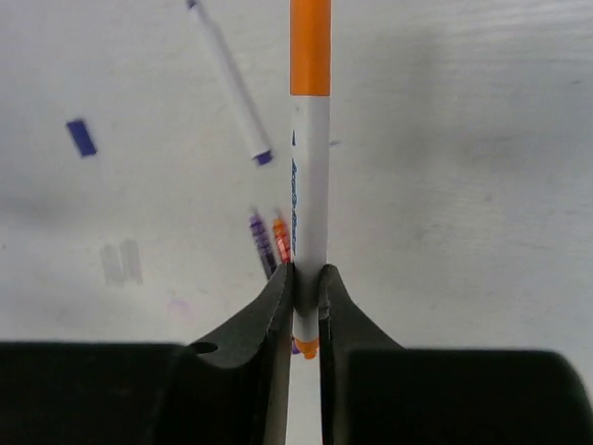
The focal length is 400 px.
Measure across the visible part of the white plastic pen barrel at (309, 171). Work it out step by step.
Real size ≈ 1.2 cm
Edges: (292, 171), (328, 171)
Apparent size = 328 − 292 = 36 px
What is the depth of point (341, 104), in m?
0.237
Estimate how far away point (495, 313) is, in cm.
24.4
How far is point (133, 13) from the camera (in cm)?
27.5
